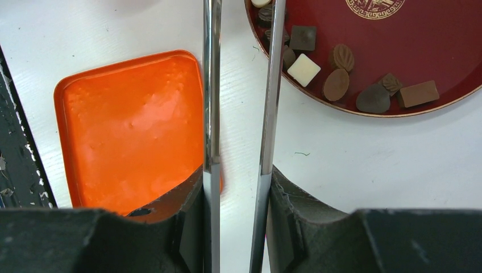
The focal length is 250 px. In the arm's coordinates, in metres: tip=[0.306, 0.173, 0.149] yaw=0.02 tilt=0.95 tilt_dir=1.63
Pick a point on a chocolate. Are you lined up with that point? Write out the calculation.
Chocolate: at (415, 95)
Spot straight below the gripper: (246, 159)
Gap right in the image ≈ 0.180 m
Gap up in the image ≈ 0.067 m
Image right, in the arm's axes = (cos(yaw), sin(yaw)) = (cos(0.02), sin(0.02)) = (1.000, 0.020)
Image up, in the arm's axes = (-sin(yaw), cos(yaw)) = (-0.020, 1.000)
Move = gap right * image right + gap up * image up = 0.180 * (1.000, 0.020) + 0.067 * (-0.020, 1.000) = (0.179, 0.071) m
Goal = tip + move = (0.306, 0.173) + (0.179, 0.071) = (0.485, 0.244) m
Distance to move = sqrt(0.179^2 + 0.071^2) = 0.193 m
Lined up (within 0.02 m)? 0.193 >= 0.02, so no
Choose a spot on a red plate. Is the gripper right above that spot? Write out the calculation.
Red plate: at (412, 39)
Spot straight below the gripper: (246, 159)
Gap right in the image ≈ 0.188 m
Gap up in the image ≈ 0.134 m
Image right, in the arm's axes = (cos(yaw), sin(yaw)) = (cos(0.02), sin(0.02)) = (1.000, 0.020)
Image up, in the arm's axes = (-sin(yaw), cos(yaw)) = (-0.020, 1.000)
Move = gap right * image right + gap up * image up = 0.188 * (1.000, 0.020) + 0.134 * (-0.020, 1.000) = (0.185, 0.138) m
Goal = tip + move = (0.306, 0.173) + (0.185, 0.138) = (0.491, 0.311) m
Distance to move = sqrt(0.185^2 + 0.138^2) = 0.231 m
Lined up (within 0.02 m)? 0.231 >= 0.02, so no
